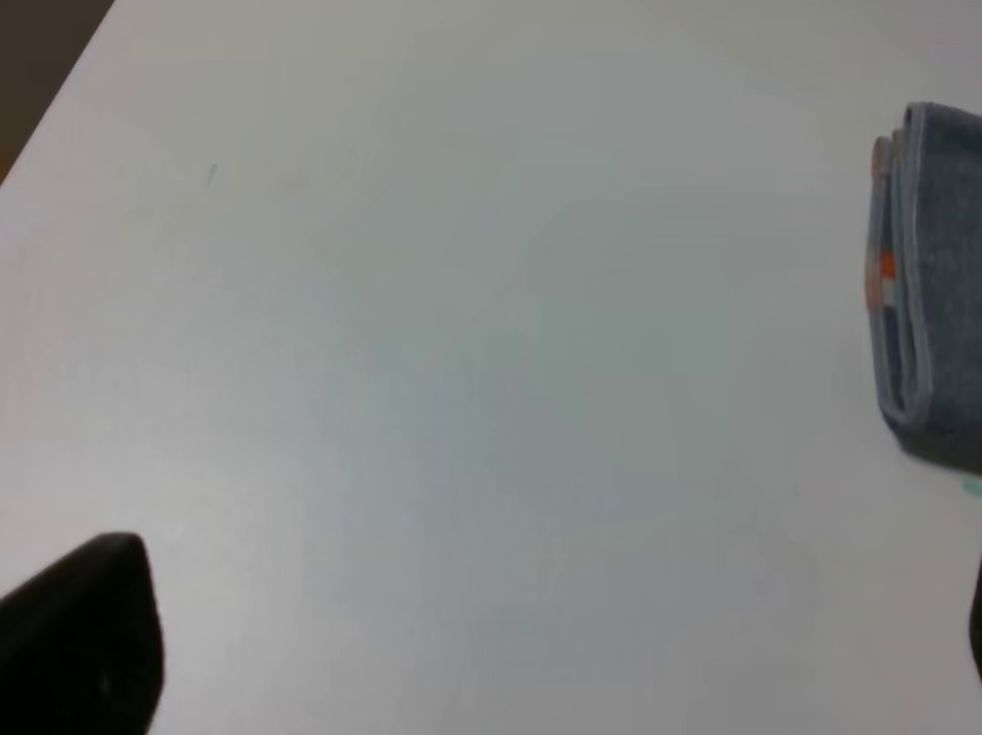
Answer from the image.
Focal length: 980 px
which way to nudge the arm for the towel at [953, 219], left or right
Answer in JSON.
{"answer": "right"}
